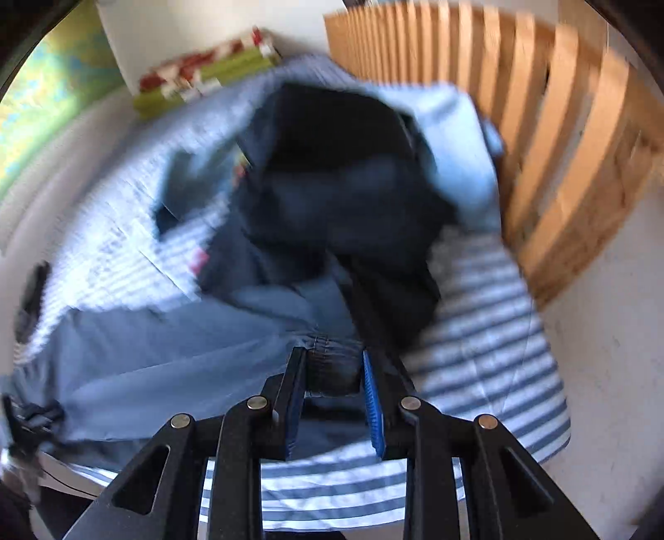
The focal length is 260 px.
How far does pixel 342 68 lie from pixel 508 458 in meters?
1.112

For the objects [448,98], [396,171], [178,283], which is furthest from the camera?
[178,283]

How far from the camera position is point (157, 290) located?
0.994 feet

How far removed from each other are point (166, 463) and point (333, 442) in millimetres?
175

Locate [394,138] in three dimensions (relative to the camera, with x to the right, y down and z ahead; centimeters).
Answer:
(6.2, -14.1, 21.5)

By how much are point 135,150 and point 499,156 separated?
117.3 centimetres

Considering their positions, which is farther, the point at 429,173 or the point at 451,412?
the point at 429,173

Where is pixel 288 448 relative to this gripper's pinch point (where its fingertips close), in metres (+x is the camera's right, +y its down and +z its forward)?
(-0.013, 0.012, -0.065)

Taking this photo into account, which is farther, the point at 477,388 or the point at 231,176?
the point at 231,176

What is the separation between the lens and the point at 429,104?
0.776 ft

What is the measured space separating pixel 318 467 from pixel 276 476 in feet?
0.134

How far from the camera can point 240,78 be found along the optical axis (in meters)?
0.897

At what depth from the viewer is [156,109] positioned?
885 millimetres

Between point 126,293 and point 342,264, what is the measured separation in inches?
13.71

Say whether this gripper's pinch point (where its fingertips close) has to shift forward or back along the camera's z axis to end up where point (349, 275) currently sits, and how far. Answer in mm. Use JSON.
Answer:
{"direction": "forward", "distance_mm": 65}

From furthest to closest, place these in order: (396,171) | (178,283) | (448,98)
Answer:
(178,283) > (448,98) > (396,171)

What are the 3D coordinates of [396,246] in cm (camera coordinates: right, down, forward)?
(5.2, -3.0, 19.3)

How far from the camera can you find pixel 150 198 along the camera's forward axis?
1.436 ft

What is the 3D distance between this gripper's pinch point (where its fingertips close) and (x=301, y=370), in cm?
3.5

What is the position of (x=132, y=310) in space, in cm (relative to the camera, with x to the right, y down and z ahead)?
(-28.3, 3.7, 28.9)

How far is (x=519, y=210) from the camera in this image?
0.763 feet

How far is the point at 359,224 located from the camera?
0.186 meters

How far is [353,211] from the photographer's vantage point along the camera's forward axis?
0.598 ft

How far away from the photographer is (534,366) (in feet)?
0.579

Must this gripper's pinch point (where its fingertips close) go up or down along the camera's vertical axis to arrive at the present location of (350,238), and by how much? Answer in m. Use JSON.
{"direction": "up", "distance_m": 0.071}

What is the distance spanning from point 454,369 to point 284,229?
18.3 centimetres
